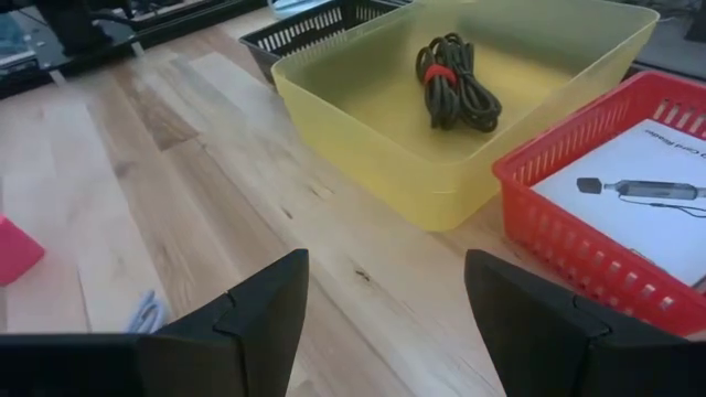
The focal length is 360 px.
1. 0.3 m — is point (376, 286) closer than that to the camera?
Yes
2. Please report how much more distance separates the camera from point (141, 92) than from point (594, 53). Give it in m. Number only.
0.120
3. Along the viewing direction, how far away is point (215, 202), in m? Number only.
0.282
